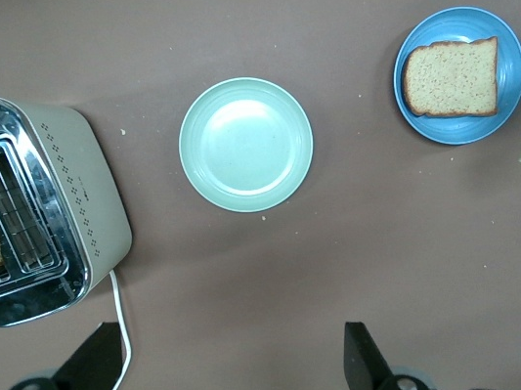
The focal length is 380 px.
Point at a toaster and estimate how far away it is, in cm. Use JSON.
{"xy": [32, 162], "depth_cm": 40.2}
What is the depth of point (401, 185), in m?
0.601
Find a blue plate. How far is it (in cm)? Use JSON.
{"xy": [457, 23], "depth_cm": 55.8}
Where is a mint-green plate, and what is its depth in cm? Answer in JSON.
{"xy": [245, 138], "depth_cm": 57.8}
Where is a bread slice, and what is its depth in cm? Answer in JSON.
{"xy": [449, 75], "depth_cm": 55.7}
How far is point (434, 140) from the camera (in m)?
0.570
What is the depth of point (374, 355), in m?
0.122
